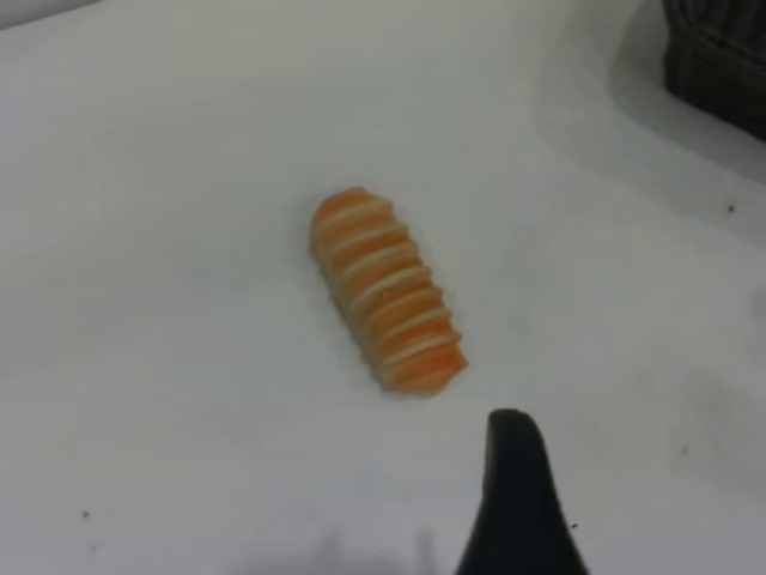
So how long's the bread, in centimeters?
Answer:
Around 14.7 centimeters.
How wide does the bread measure, in centimeters?
Answer:
Around 6.6 centimeters.
In this picture, how far from the camera is the bread, in centimeters?
Answer:
Around 45.9 centimeters.
